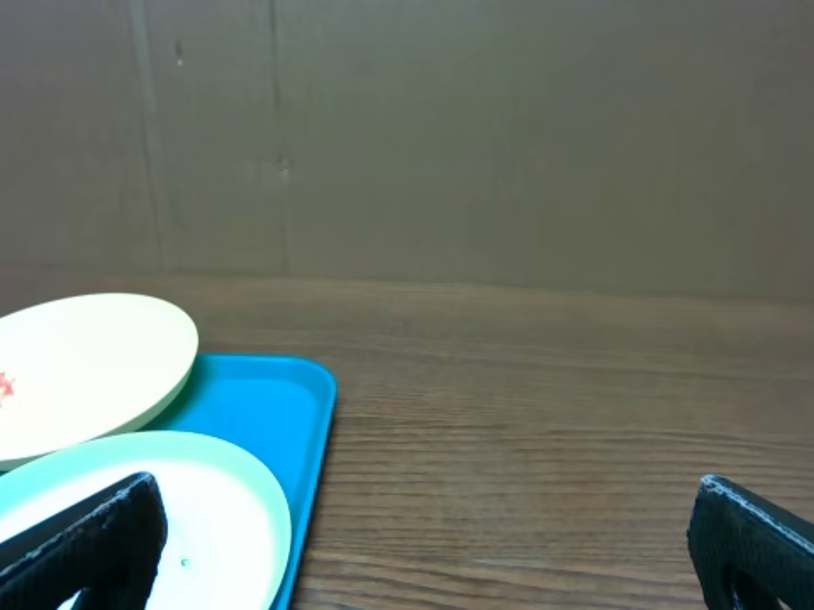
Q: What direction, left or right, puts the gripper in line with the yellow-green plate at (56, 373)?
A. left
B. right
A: A
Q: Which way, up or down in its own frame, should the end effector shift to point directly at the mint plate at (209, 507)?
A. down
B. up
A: A
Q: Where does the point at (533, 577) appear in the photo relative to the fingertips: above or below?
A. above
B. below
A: B
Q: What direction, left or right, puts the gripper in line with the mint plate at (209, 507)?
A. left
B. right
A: A
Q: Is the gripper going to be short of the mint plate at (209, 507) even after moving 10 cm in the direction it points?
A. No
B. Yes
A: B
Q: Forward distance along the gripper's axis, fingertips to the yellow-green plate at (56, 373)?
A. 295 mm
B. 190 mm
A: A
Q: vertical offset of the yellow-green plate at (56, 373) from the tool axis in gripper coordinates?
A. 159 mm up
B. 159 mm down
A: B
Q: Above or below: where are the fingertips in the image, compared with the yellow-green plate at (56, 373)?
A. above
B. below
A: B
